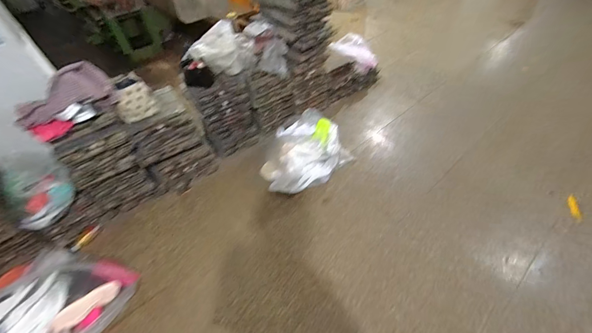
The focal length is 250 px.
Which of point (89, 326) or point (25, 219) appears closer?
point (89, 326)

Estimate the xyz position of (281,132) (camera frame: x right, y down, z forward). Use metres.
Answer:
(-0.110, -0.259, 1.903)

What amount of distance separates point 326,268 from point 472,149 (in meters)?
1.383

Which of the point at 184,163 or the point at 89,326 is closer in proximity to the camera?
the point at 89,326

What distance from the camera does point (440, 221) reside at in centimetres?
156.6

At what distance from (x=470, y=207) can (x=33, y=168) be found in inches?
100.61

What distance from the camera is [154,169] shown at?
1.675 metres

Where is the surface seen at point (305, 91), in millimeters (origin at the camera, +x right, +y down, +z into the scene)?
(81, -628, 2113)

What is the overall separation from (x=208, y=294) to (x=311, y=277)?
0.566m

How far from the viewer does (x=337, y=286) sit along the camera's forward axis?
52.23 inches

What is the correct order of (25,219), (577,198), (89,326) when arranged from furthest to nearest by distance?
1. (577,198)
2. (25,219)
3. (89,326)

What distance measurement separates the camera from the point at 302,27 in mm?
1638

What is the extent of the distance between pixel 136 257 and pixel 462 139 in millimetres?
2394

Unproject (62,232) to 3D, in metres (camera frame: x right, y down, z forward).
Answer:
(-1.433, 0.406, 1.538)

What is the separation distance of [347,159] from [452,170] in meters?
0.732

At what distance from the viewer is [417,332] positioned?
1182 millimetres

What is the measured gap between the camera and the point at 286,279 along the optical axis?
1377 mm

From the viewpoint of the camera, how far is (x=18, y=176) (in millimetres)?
1308

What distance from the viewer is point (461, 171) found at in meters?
1.761

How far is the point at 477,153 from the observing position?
1.801 m

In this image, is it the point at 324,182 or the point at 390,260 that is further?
the point at 324,182

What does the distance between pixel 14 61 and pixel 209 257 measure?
151.1 cm

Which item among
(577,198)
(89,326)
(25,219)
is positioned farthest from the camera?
(577,198)
